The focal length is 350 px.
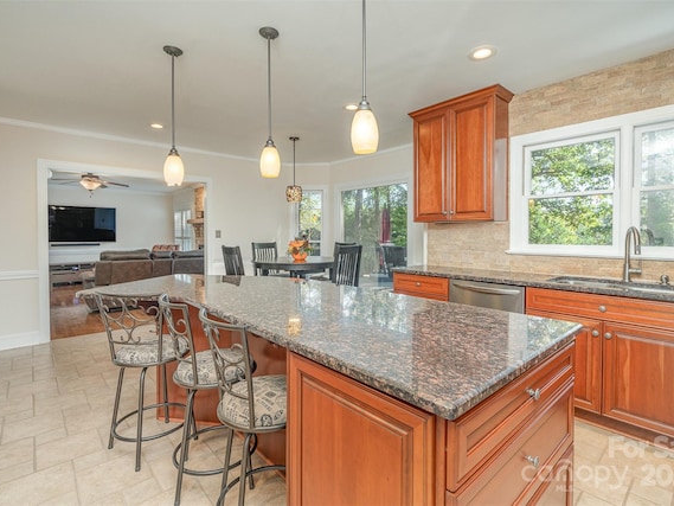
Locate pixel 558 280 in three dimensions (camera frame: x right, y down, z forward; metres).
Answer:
(1.64, 0.20, 2.55)

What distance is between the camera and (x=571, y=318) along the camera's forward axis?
2242 mm

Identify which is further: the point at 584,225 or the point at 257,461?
the point at 584,225

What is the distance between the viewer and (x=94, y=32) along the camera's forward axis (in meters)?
2.24

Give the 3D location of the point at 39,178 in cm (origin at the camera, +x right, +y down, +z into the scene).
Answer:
(-330, -83, 409)

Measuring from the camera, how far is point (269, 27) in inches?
84.0

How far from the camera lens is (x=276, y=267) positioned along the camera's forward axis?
12.5 ft

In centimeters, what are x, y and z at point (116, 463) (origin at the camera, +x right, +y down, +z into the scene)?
(-118, 113, 196)

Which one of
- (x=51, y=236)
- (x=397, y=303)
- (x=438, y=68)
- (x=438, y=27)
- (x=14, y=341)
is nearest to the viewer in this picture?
(x=397, y=303)

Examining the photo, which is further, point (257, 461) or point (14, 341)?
point (14, 341)

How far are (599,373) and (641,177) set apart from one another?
1439mm

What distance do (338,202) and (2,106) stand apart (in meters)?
4.00

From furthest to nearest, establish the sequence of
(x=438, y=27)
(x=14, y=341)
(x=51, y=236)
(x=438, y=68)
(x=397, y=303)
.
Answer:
(x=51, y=236)
(x=14, y=341)
(x=438, y=68)
(x=438, y=27)
(x=397, y=303)

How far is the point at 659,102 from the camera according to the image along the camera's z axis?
2321 mm

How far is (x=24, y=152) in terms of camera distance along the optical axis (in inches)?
158

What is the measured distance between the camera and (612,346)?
6.84 ft

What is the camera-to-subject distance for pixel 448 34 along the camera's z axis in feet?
7.11

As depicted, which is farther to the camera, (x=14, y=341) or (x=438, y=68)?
(x=14, y=341)

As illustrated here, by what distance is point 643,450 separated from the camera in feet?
6.47

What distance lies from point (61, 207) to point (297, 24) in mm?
9890

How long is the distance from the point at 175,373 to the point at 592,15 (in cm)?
294

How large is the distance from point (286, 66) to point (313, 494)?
2620mm

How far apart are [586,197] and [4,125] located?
5.69 m
